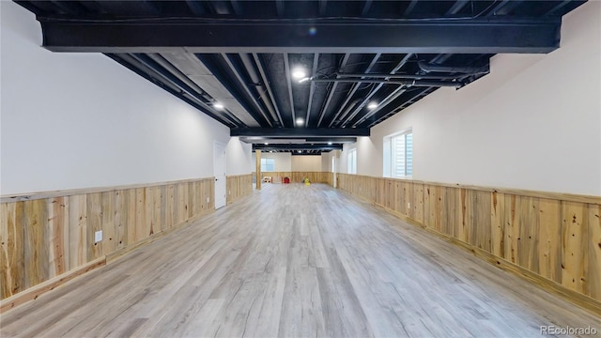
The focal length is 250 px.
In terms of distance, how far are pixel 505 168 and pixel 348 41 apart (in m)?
2.35

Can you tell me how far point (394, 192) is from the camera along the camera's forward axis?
614 centimetres

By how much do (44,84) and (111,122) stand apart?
809mm

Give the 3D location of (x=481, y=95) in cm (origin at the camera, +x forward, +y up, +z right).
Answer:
(328, 98, 241)

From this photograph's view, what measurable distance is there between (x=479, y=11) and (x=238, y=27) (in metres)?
2.23

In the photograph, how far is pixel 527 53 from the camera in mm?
2350

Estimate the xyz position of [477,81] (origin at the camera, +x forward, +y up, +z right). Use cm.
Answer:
(334, 119, 240)

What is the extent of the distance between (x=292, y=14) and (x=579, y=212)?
3.08 metres

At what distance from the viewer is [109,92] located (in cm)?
307

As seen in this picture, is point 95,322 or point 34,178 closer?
point 95,322

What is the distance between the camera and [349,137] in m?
9.20

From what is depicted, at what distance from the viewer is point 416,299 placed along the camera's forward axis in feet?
7.16

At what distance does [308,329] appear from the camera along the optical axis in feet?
5.88

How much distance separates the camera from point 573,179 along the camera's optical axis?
216 cm

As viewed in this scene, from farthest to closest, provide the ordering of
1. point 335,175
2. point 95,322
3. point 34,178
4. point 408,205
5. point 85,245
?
point 335,175 → point 408,205 → point 85,245 → point 34,178 → point 95,322

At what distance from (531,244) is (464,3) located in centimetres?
245

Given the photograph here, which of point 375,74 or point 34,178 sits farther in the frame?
point 375,74

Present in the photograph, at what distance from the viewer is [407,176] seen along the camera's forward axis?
5.94m

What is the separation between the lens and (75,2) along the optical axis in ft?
7.35

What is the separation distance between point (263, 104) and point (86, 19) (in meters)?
3.50

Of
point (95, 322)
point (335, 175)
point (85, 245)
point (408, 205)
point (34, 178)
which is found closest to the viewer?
point (95, 322)

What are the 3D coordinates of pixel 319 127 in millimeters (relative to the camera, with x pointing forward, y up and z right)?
(7863, 1335, 615)

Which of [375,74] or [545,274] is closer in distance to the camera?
[545,274]
